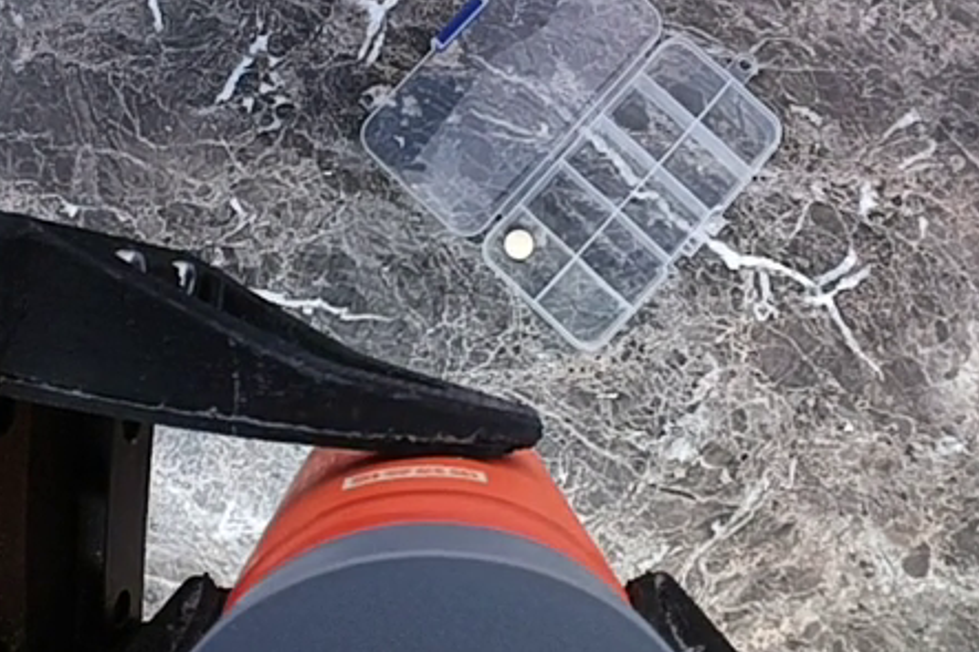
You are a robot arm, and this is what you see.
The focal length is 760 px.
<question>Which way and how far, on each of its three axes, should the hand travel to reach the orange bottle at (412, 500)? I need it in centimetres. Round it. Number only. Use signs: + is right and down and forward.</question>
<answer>(0, -3, 0)</answer>
